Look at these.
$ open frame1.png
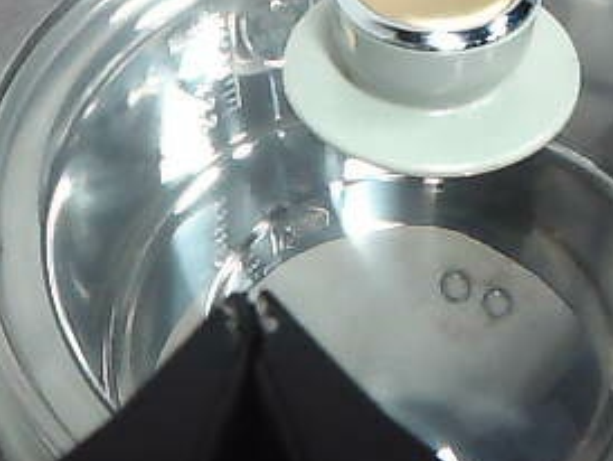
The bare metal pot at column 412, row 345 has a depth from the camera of 0.36 meters.
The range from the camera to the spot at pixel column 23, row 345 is 0.24 meters.
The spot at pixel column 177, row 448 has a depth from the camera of 0.09 meters.
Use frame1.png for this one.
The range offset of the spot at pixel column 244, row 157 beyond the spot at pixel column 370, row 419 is 0.25 meters.
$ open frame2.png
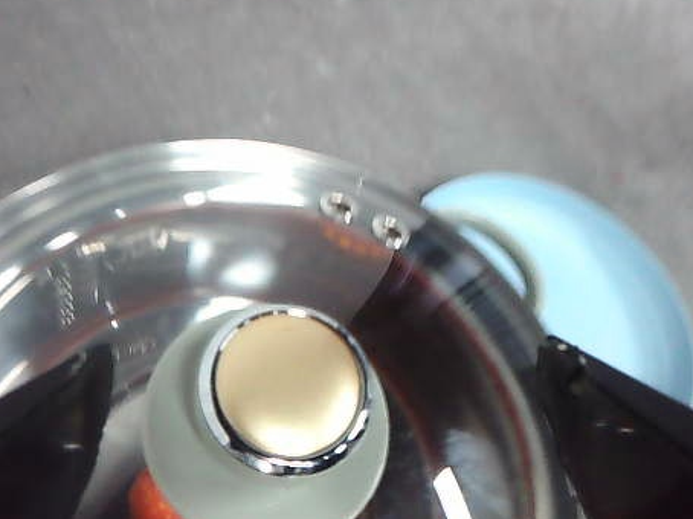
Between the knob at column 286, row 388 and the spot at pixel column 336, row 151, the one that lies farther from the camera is the spot at pixel column 336, row 151.
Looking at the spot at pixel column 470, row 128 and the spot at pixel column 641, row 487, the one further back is the spot at pixel column 470, row 128.
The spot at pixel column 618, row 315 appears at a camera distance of 0.49 meters.
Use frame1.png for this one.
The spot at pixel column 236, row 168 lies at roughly 0.35 meters from the camera.
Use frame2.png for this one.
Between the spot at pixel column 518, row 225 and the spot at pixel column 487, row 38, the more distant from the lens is the spot at pixel column 487, row 38.
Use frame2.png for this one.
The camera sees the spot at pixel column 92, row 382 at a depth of 0.12 meters.
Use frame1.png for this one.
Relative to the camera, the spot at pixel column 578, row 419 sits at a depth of 0.35 meters.
